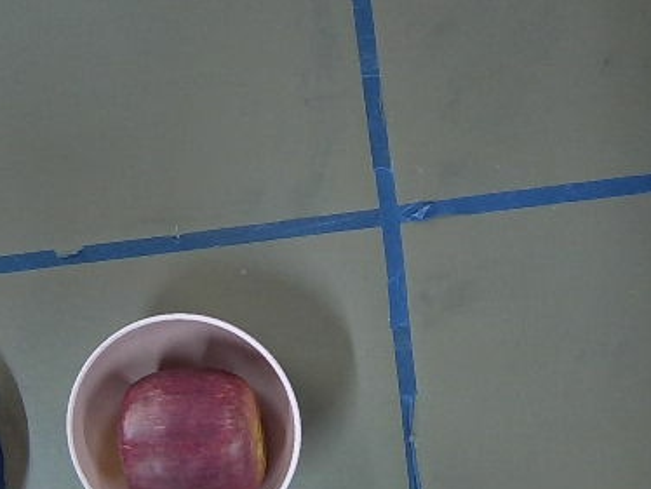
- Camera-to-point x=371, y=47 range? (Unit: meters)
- approx. 0.437 metres
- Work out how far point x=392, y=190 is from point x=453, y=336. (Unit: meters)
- approx. 0.088 metres
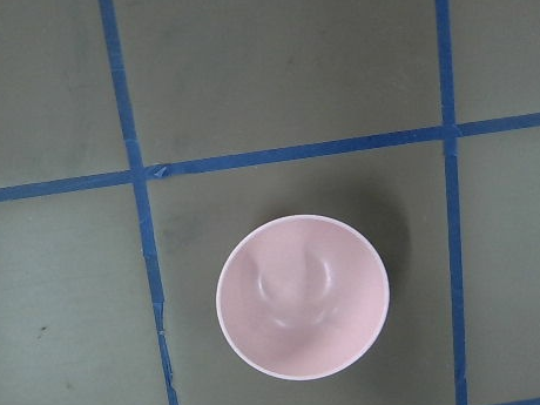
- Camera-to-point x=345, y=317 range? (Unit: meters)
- approx. 0.409 metres
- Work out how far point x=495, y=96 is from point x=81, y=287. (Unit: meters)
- approx. 0.345 metres
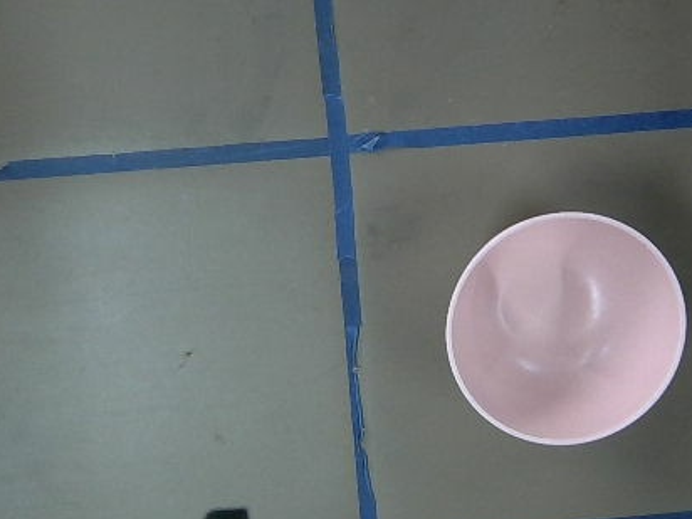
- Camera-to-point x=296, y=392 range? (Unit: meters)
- approx. 0.449 metres
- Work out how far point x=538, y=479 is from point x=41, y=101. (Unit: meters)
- approx. 0.346 metres
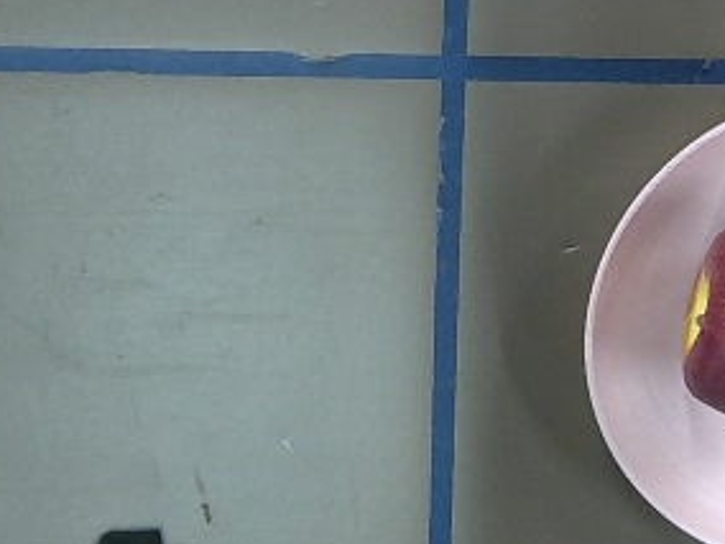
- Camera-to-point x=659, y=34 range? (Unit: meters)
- approx. 0.470 metres
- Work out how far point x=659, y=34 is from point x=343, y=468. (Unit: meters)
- approx. 0.225 metres
